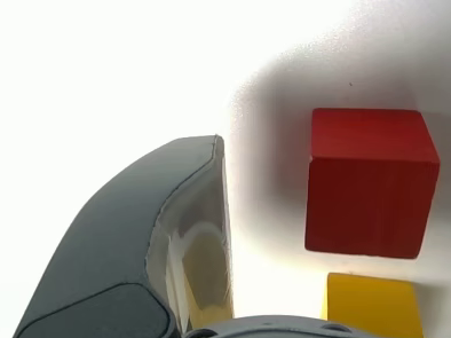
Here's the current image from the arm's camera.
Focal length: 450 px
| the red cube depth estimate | 6 inches. |
